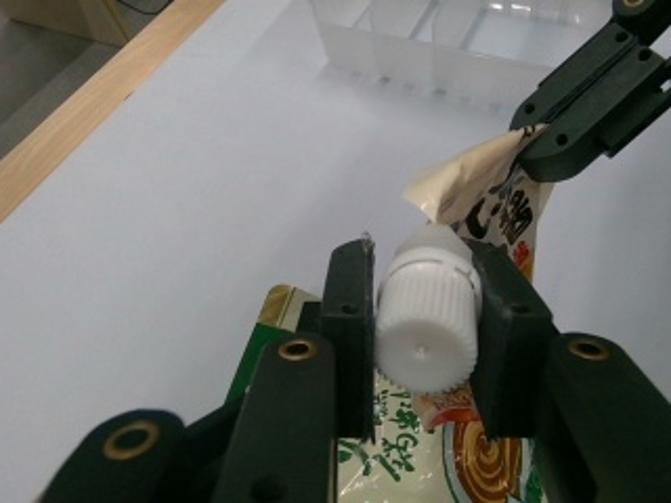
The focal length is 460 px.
If I'm looking through this camera, how far away is the point at (493,252) in mm? Answer: It's 96mm away.
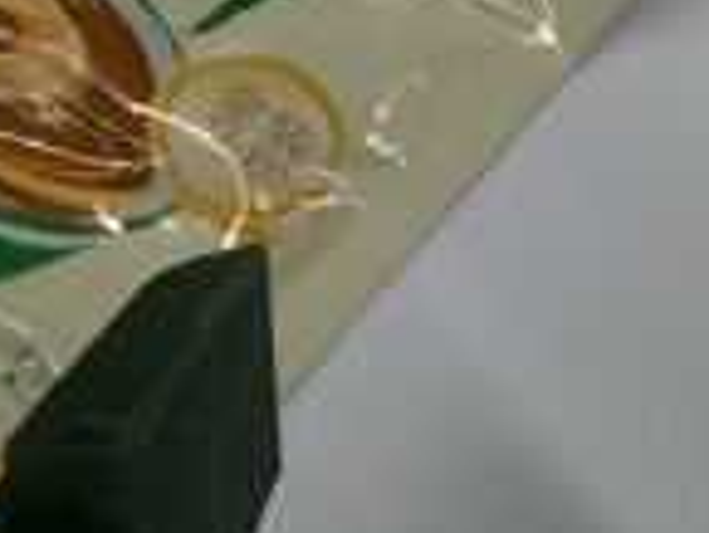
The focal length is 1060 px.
If I'm looking through this camera, how far away is the point at (662,466) in mm? Answer: It's 150mm away.
